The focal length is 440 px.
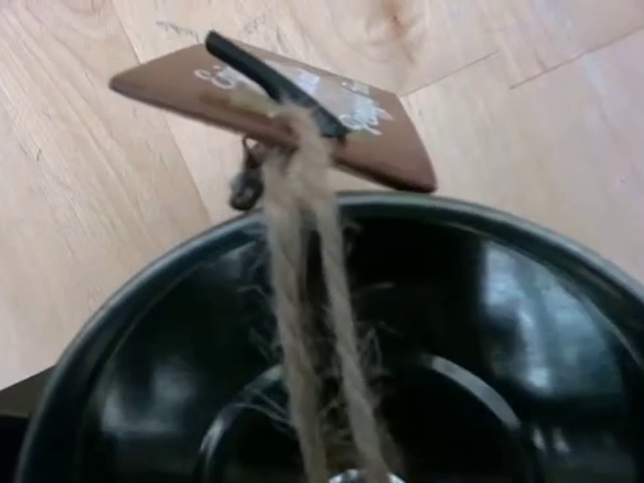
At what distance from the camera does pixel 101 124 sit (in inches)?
5.24

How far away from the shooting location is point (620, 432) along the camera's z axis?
0.228ft

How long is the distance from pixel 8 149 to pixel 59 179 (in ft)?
0.07

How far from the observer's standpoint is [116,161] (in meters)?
0.13

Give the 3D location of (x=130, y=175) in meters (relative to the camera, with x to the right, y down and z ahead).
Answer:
(-0.061, -0.021, 0.135)

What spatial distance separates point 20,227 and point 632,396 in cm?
16.6

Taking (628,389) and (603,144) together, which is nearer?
(628,389)

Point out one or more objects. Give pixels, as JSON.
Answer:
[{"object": "cup", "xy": [407, 350]}, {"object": "brown tag", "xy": [270, 114]}]

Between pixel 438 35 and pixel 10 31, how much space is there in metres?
0.13

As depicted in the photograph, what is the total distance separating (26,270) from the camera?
0.462 ft

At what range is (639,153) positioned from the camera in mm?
125

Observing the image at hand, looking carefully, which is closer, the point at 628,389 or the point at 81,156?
the point at 628,389

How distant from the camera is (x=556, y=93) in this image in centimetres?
12.4

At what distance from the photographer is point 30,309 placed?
0.14m

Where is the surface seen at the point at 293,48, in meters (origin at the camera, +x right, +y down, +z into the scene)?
(-0.009, -0.056, 0.127)

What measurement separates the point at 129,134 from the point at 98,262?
0.140 feet

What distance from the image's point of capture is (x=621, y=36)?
121 mm
